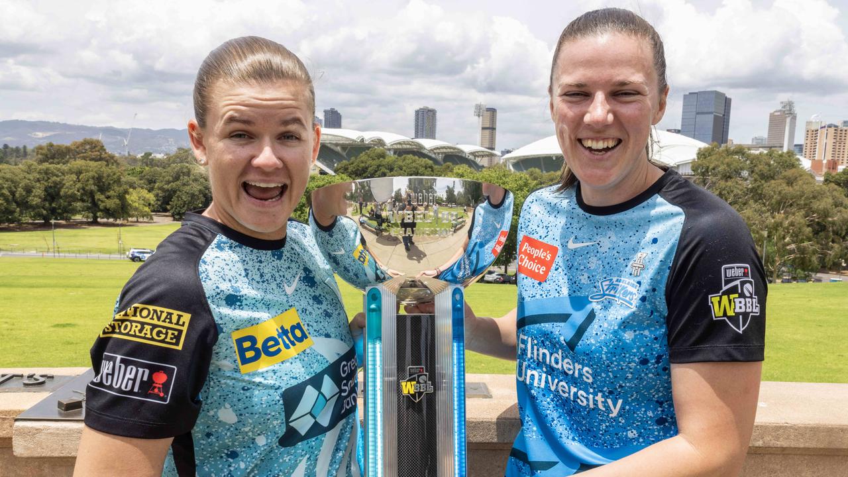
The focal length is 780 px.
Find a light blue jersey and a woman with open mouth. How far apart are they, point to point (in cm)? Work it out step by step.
Light blue jersey: pixel (623, 317), depth ≈ 93.4 cm
Woman with open mouth: pixel (230, 305), depth ≈ 89.5 cm
Offset in the image plane ≈ 46.2 cm
Depth offset = 93.4 − 89.5 = 3.9 cm
Total distance = √(offset in the image plane² + depth offset²) = √(46.2² + 3.9²) = 46.4 cm
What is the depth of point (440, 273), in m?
1.009
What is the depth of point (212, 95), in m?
0.924
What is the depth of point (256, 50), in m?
0.938
